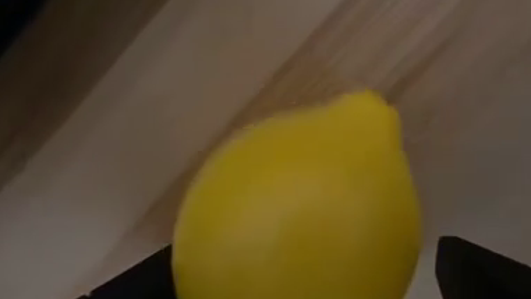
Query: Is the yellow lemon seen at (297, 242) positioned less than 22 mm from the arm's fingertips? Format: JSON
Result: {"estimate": false}
